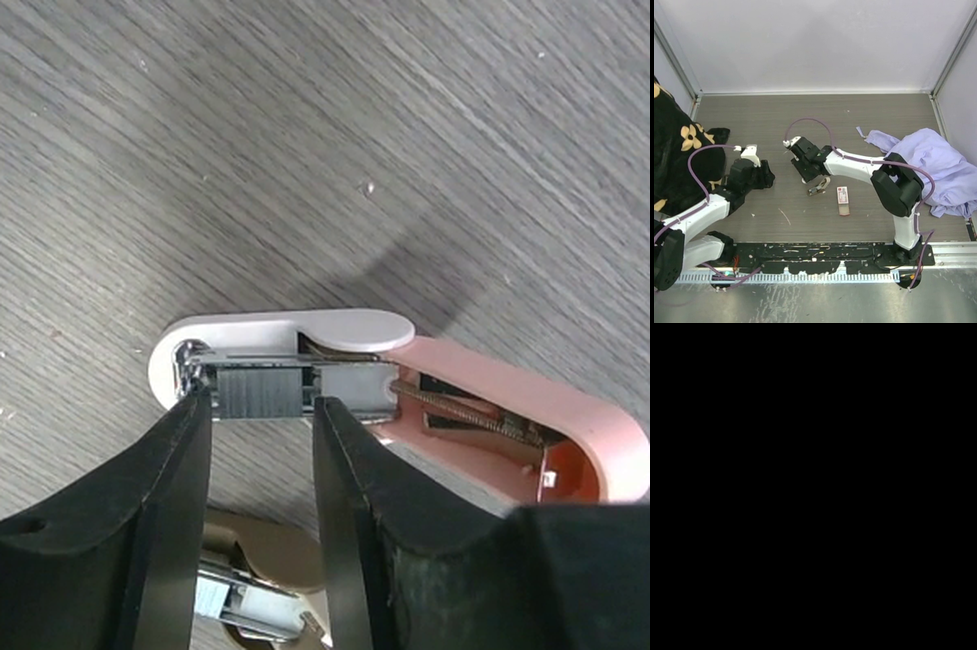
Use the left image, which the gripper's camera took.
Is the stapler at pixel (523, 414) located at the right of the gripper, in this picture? yep
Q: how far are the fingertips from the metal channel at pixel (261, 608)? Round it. 6 cm
